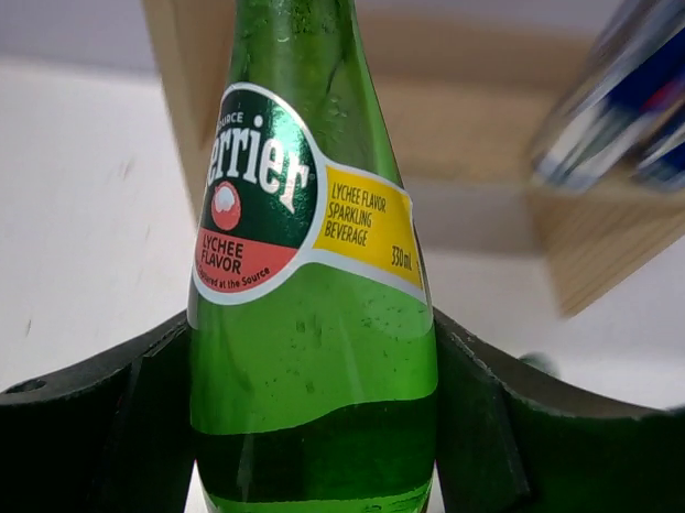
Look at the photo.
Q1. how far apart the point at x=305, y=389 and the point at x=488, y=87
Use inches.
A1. Approximately 12.3 inches.

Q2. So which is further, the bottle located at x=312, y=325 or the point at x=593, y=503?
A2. The bottle located at x=312, y=325.

